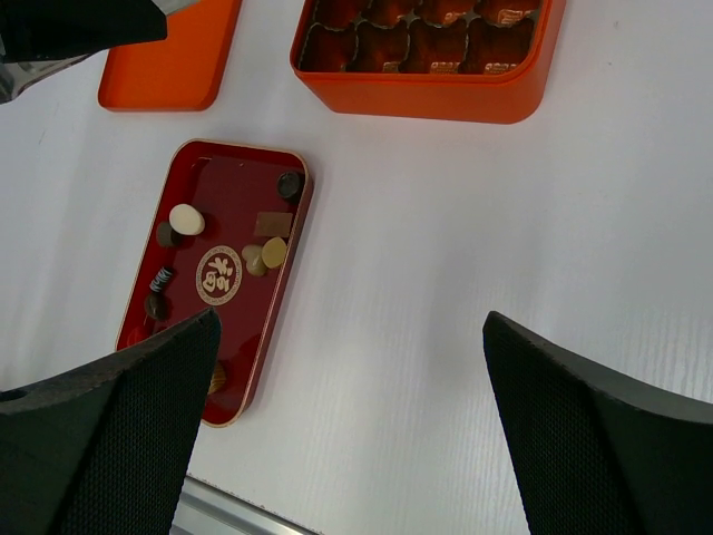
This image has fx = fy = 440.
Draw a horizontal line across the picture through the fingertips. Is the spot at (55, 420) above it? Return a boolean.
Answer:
False.
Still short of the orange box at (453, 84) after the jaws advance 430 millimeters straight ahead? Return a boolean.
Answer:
False
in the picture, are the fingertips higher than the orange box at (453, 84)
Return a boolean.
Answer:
False.
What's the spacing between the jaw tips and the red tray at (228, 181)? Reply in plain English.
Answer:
The gap from the gripper tips to the red tray at (228, 181) is around 311 millimeters.
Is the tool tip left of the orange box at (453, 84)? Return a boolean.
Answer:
True
